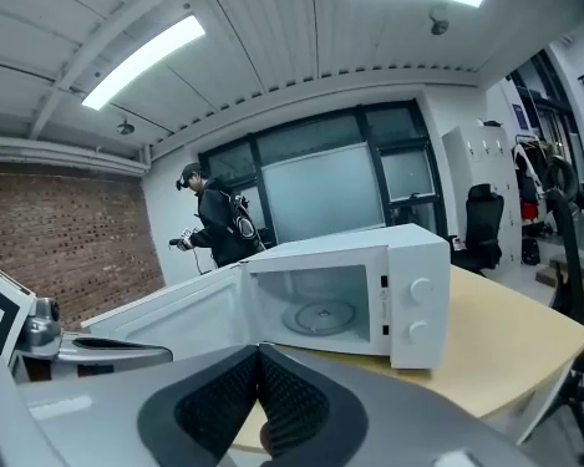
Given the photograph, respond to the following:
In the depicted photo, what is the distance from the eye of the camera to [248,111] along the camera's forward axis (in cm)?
241.6

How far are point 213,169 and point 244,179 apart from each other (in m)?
0.63

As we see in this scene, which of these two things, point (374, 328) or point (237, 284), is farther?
point (237, 284)

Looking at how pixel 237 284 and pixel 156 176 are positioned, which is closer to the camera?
pixel 237 284

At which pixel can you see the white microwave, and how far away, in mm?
(353,293), 605 mm

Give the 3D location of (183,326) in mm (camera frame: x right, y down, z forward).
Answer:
(-201, 174, 289)

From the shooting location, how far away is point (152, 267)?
104.52 inches

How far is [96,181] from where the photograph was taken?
185.1 centimetres

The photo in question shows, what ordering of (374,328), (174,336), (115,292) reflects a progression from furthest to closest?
(115,292), (374,328), (174,336)

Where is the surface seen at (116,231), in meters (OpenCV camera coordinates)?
(-2.595, -0.114, 2.101)

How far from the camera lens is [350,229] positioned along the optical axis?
2705 mm

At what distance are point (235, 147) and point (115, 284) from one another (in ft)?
9.23

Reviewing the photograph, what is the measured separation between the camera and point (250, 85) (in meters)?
2.09

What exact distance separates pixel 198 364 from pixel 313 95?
2.98 metres

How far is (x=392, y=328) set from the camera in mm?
303

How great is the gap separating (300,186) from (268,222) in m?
0.72

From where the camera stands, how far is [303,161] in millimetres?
2756

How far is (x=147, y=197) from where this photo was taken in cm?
277.1
